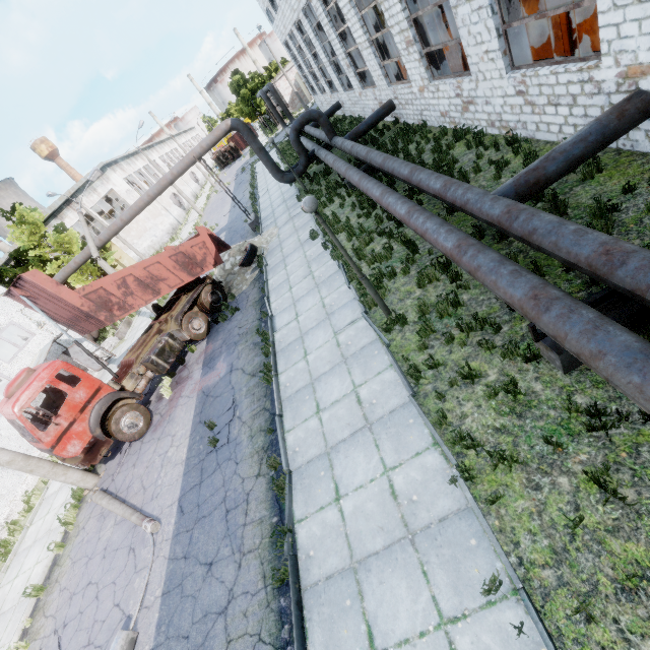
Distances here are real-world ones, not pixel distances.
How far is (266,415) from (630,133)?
10.1 m

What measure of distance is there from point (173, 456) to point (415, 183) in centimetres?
1066

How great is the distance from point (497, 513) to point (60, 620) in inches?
418

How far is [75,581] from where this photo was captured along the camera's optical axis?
8578 millimetres

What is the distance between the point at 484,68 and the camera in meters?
9.25

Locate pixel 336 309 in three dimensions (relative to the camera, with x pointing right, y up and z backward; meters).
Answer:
(0.34, 0.46, -9.49)

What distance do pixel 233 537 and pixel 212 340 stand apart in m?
8.27

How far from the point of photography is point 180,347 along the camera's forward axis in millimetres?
12703

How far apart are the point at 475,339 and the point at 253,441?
5.62 meters

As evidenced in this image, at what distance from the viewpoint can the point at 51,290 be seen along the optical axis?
9.92 m

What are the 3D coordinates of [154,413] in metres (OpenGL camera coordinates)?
(-6.40, -3.34, -12.22)

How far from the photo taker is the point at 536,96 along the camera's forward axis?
8.24 metres

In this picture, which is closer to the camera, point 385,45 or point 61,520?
point 61,520

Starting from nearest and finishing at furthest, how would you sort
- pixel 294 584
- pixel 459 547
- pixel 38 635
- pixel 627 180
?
pixel 459 547 < pixel 294 584 < pixel 627 180 < pixel 38 635

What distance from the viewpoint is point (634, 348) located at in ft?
11.3

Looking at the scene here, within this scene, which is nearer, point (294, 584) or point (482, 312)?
point (294, 584)

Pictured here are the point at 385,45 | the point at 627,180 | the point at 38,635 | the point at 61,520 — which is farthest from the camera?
the point at 385,45

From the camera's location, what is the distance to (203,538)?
696cm

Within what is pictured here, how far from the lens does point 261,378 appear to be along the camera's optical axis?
9.02 meters

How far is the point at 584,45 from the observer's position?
31.1 feet

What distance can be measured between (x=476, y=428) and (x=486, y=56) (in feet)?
32.6

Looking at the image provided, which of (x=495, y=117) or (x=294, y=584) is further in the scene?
(x=495, y=117)

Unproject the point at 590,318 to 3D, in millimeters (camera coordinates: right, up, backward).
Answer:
(3194, 79, -3908)
